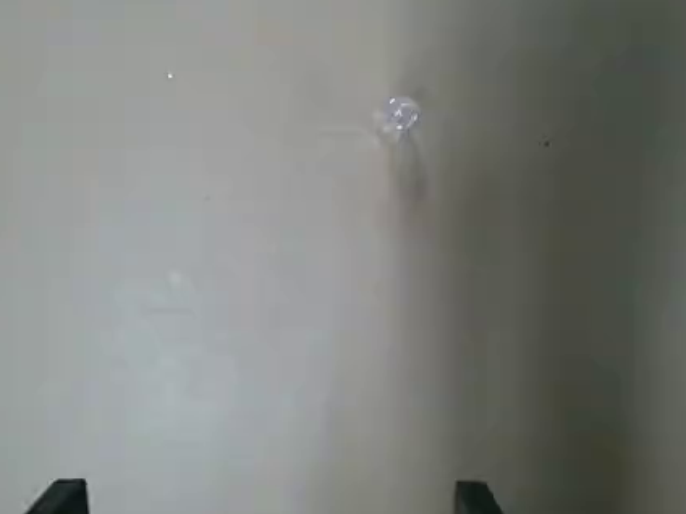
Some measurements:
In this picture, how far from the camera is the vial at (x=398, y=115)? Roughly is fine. 22 inches
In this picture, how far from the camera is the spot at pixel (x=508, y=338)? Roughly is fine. 23 inches
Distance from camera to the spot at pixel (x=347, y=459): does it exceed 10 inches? yes
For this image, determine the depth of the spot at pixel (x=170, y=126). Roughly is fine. 22 inches
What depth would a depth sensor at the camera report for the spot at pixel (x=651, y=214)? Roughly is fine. 22 inches
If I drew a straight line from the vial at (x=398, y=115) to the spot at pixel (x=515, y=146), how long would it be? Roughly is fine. 4 inches
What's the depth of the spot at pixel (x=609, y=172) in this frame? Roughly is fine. 22 inches
